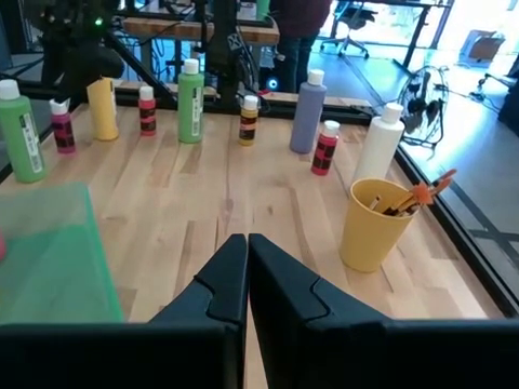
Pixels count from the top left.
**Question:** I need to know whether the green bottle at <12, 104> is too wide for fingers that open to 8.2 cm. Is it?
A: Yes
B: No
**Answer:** B

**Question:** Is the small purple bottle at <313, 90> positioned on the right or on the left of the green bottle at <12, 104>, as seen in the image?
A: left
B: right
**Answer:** B

